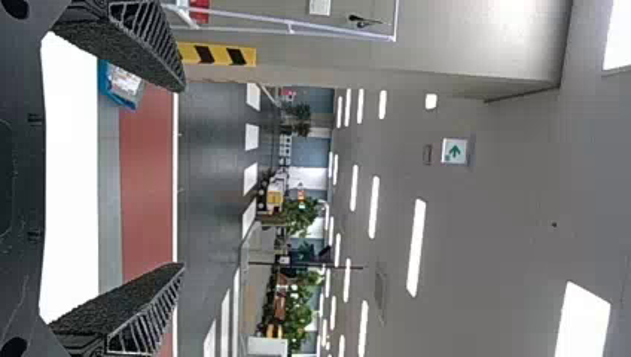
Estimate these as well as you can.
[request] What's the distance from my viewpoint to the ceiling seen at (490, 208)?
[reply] Roughly 266 cm.
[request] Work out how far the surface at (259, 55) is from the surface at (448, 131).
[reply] Roughly 238 cm.
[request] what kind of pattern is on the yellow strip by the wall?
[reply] it has black diagonal stripes on yellow.
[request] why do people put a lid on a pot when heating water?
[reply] it keeps the heat in so the water boils faster.
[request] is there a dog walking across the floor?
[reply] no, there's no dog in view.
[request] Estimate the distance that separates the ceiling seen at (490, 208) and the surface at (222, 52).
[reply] Roughly 236 cm.
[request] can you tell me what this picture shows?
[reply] it's a sideways view of a big indoor space with rows of ceiling lights, a grey and red floor, some green plants, and dark gripper fingers at the edge.
